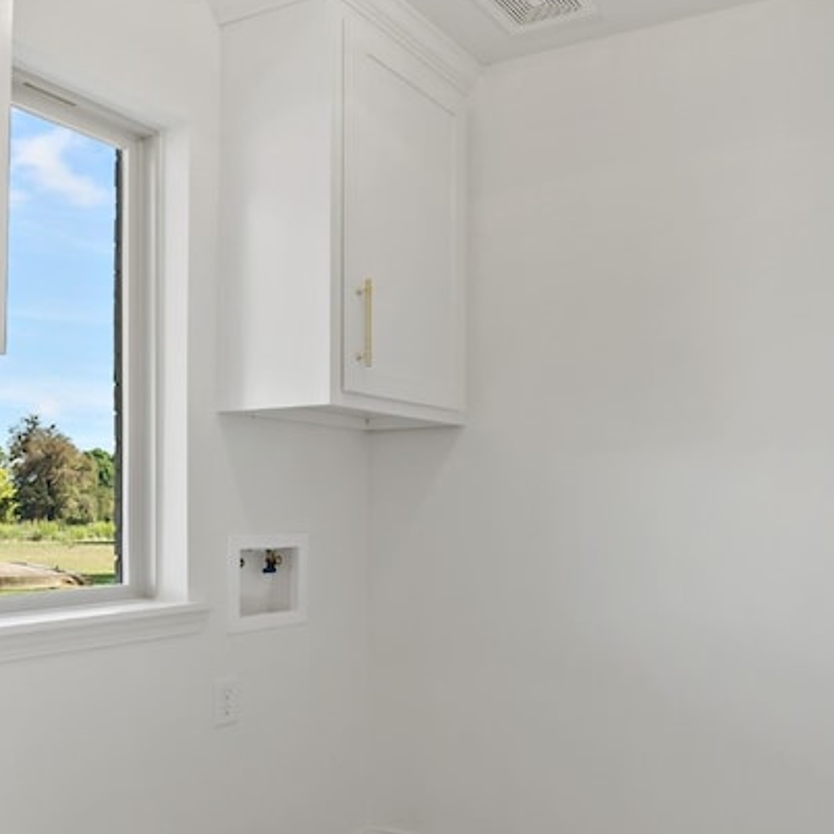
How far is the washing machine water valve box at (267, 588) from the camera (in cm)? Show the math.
Edge pixels: (267, 540), (267, 628)
Real span: about 24.2 cm
Apparent span = 628 - 540 = 88 px
Focal length: about 1050 px
Distance from the camera = focal length * real span / apparent span = 1050 * 24.2 / 88 = 288.8 cm
